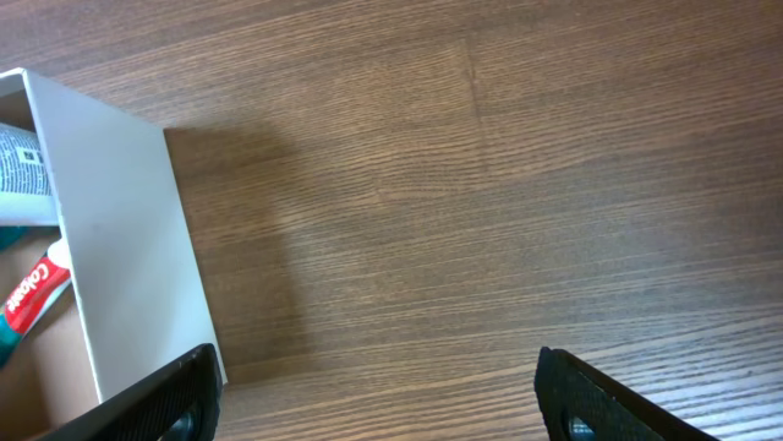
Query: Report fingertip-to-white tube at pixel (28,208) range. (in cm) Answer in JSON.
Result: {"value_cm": 21.4}
